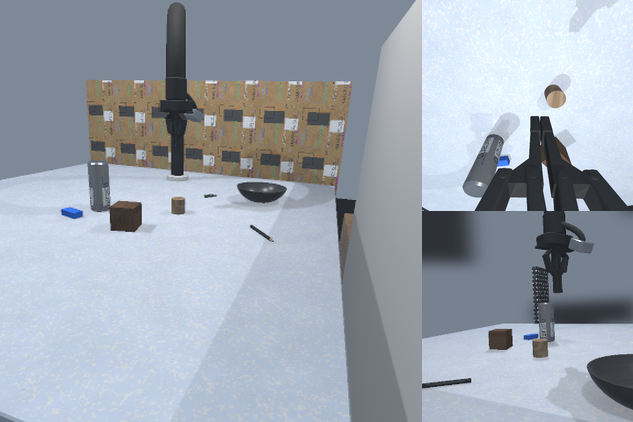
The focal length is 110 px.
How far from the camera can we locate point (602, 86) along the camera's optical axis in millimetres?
252

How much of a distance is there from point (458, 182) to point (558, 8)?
0.622 metres

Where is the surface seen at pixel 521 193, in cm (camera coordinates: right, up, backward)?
(-0.3, -4.6, -5.9)

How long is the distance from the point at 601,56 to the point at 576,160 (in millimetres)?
309

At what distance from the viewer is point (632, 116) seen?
285 millimetres

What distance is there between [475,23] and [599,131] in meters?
0.383

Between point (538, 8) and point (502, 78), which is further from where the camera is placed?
point (502, 78)

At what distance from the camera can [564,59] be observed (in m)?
0.228

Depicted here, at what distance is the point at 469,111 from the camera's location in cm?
29.0

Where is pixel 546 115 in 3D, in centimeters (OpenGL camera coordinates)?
(4.8, -2.6, -29.0)

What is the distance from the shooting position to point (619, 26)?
201mm

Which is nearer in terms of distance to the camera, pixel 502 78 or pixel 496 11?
pixel 496 11

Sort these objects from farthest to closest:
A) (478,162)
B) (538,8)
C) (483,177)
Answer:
1. (478,162)
2. (483,177)
3. (538,8)

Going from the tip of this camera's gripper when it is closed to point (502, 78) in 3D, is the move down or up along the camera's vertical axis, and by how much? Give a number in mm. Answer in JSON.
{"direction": "up", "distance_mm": 78}

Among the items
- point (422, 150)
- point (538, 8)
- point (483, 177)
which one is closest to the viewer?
point (538, 8)

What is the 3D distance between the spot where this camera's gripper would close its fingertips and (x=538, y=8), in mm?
202

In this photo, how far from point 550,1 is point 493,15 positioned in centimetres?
10.1

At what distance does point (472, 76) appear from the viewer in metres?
0.249

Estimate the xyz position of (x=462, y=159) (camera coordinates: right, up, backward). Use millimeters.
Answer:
(-218, -181, -376)

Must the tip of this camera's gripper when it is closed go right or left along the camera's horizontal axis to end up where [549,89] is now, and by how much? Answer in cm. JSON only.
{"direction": "right", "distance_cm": 3.4}

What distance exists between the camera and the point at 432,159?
1.240 feet

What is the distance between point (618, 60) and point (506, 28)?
0.228m

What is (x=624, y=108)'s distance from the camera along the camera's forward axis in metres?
0.276

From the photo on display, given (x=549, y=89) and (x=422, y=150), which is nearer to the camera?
(x=549, y=89)

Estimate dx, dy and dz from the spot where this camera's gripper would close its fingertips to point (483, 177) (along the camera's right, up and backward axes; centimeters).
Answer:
(-9.5, -12.1, -10.6)

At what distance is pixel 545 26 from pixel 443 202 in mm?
784

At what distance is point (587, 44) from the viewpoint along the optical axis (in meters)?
0.215
